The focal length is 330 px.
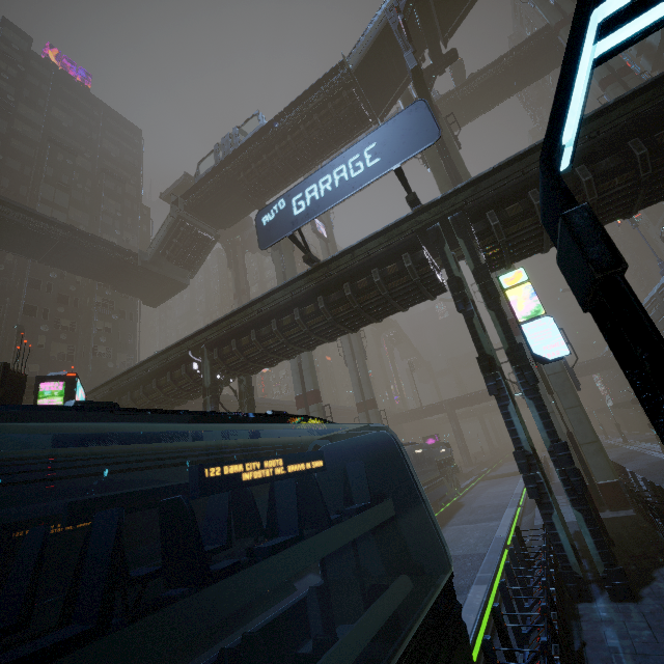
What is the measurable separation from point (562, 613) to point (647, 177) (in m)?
11.7

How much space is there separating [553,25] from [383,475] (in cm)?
4797

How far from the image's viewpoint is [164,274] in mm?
34156

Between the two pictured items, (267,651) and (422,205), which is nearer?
(267,651)

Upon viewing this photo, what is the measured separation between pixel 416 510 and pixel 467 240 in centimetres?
943

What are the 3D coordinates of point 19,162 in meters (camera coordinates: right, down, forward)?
(-35.07, -19.02, 37.22)

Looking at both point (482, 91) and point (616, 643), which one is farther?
point (482, 91)

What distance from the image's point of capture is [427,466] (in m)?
32.7

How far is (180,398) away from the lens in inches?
802

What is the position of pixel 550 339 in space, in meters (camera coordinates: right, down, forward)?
(6.61, 0.24, 10.05)

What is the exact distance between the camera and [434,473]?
1060 inches

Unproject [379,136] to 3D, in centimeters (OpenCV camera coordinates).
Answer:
(166, -688, 1168)

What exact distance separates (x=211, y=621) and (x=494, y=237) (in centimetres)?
1233

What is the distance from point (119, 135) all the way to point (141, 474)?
52.1 metres

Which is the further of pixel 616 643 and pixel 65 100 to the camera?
pixel 65 100

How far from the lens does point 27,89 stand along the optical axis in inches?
1623

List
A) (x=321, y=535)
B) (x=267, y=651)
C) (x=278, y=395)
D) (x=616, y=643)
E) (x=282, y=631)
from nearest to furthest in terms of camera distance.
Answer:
(x=321, y=535)
(x=267, y=651)
(x=282, y=631)
(x=616, y=643)
(x=278, y=395)

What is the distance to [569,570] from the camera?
8.59 meters

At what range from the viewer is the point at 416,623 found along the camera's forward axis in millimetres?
4375

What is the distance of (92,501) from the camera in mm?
3900

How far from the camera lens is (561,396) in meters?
17.3

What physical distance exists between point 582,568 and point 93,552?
1354 centimetres

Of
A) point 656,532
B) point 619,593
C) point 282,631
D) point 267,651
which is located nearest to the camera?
point 267,651
